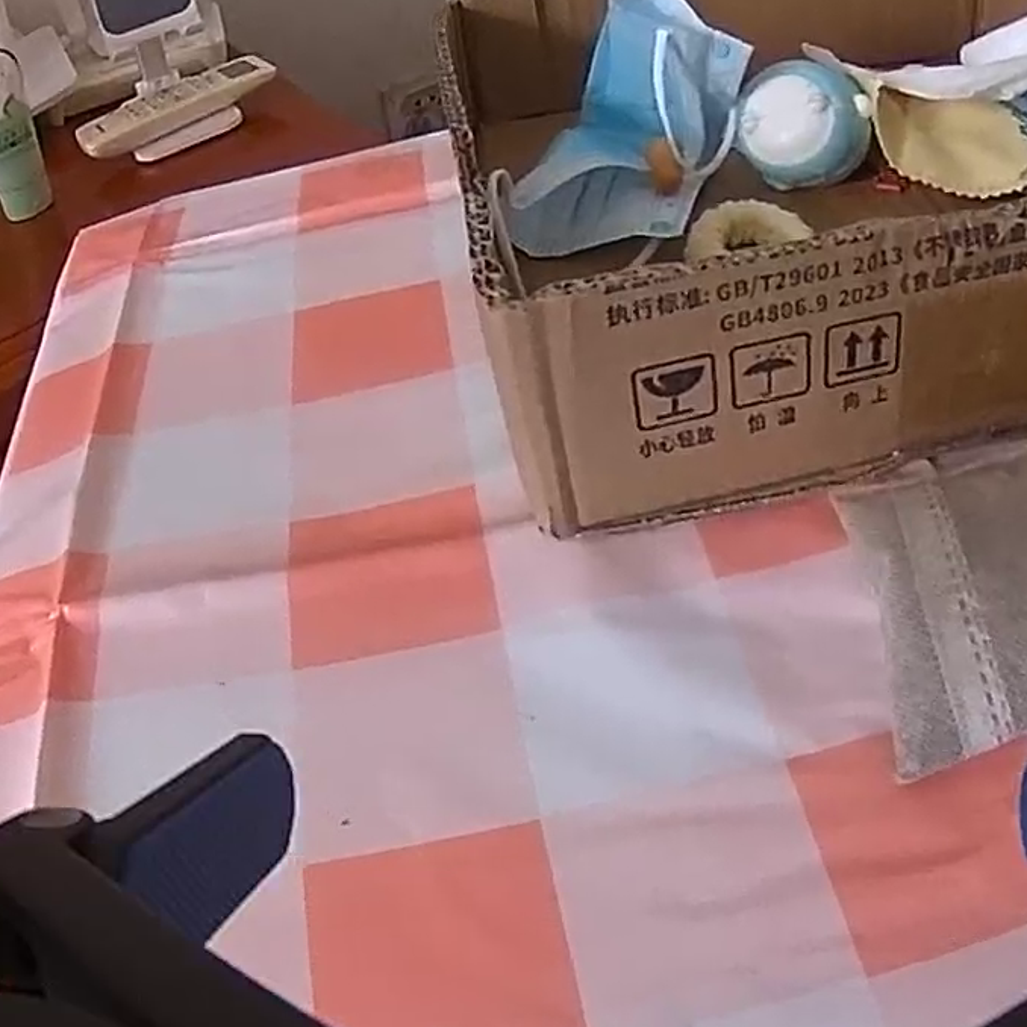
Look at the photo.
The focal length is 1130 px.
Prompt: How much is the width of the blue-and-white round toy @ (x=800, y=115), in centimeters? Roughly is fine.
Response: That'd be about 4 cm.

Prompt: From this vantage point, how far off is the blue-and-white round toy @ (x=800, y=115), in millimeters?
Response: Its depth is about 357 mm.

